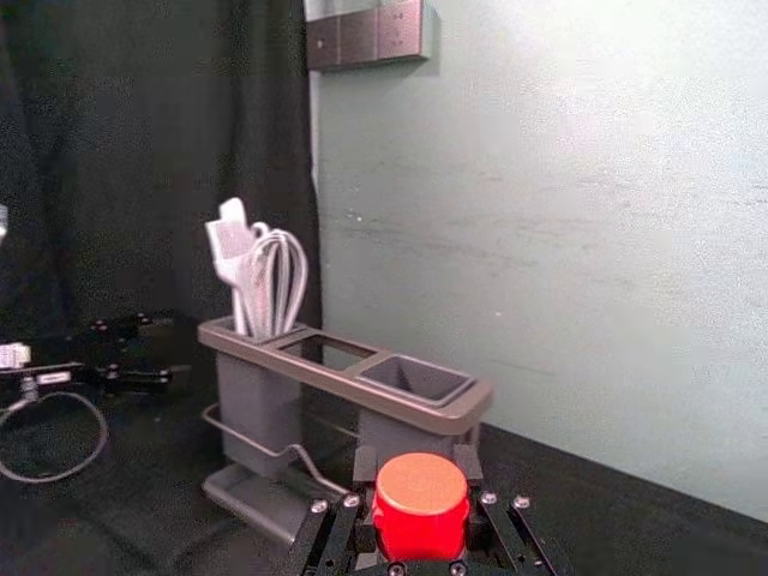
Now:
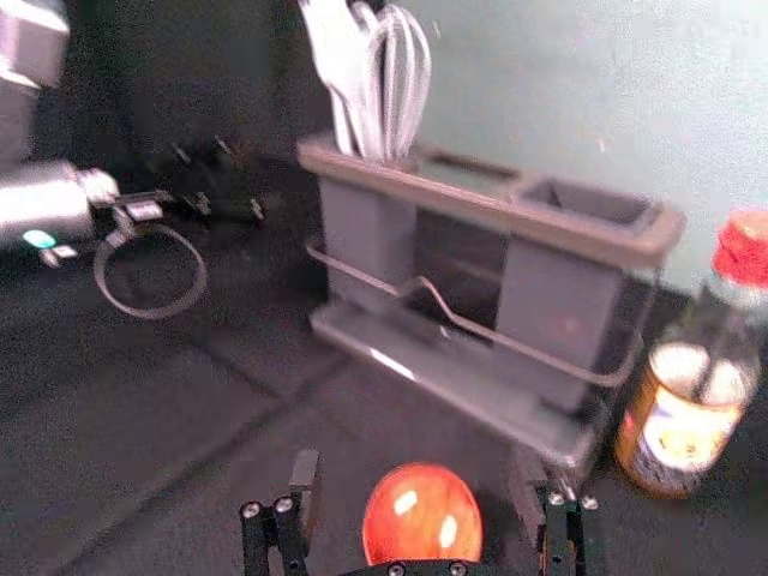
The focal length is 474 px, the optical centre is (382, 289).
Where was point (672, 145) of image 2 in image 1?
[552, 316]
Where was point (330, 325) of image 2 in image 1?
[221, 489]
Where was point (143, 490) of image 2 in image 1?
out of view
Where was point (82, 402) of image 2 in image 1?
out of view
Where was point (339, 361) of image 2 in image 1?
[227, 527]
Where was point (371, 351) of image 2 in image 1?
[257, 514]
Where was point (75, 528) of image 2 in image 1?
out of view
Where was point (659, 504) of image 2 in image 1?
out of view
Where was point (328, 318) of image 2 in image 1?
[219, 482]
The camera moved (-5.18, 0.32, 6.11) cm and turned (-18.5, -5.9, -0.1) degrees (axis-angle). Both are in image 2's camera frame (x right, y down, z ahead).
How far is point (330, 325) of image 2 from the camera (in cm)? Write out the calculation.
In image 1: (221, 489)
Lens distortion: small
Without the rotation = (221, 489) rotated by (18.5, 5.9, 0.1) degrees = (284, 322)
Parallax in x = 284 - 330 = -46 px
Pixels from centre = 284 - 382 = -98 px
Depth = (focal length * move right - pixels from centre * move ahead) / parallax = (474 * (-5.18) - (-98) * 6.11) / (-46) = (-2455.32 - (-598.78)) / (-46) = -1856.54 / (-46) = 40.4 cm
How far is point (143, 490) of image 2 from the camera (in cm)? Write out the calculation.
In image 1: out of view, so can't triangulate
Depth: about 29.4 cm
